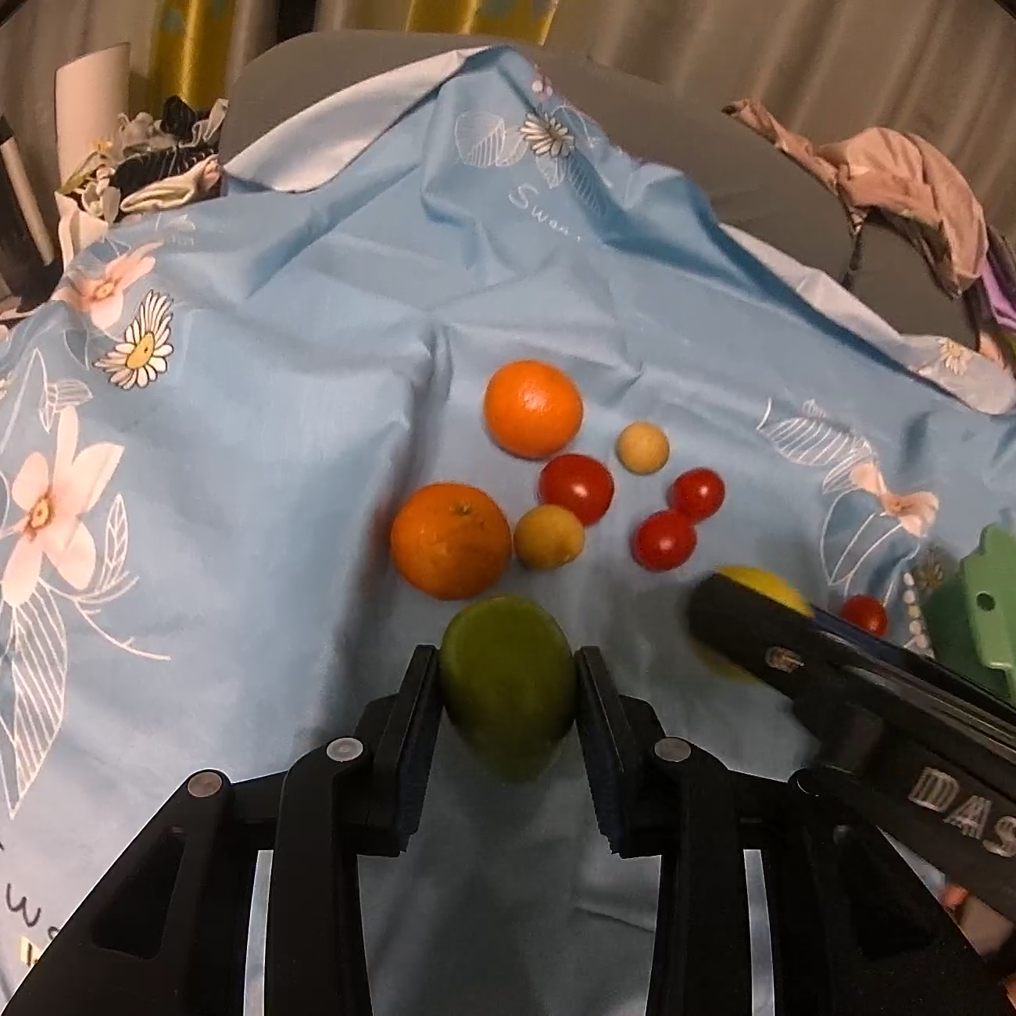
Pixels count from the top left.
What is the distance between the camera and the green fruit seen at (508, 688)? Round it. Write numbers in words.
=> four inches
